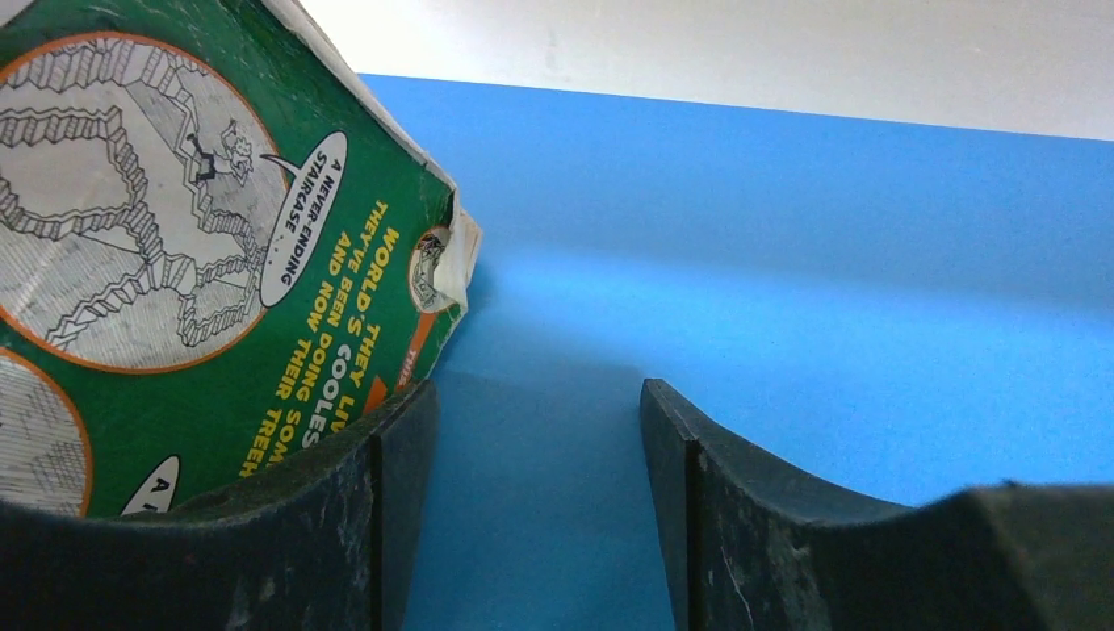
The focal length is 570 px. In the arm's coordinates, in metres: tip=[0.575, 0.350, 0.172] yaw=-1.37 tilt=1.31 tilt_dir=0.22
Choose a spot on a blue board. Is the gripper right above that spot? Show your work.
Blue board: pixel (845, 270)
Where the gripper would land: (536, 395)
Offset right in the image ~ 0.090 m
Offset up in the image ~ 0.036 m
Image right, in the arm's axes = (cos(yaw), sin(yaw)) = (cos(-1.37), sin(-1.37)) = (0.199, -0.980)
Image up, in the arm's axes = (-sin(yaw), cos(yaw)) = (0.980, 0.199)
Move = offset right * image right + offset up * image up = 0.090 * (0.199, -0.980) + 0.036 * (0.980, 0.199) = (0.053, -0.081) m
New position = tip + move = (0.575, 0.350) + (0.053, -0.081) = (0.628, 0.269) m
Distance to move = sqrt(0.053**2 + (-0.081)**2) = 0.097 m
Lined up (within 0.02 m)? 0.097 >= 0.02, so no
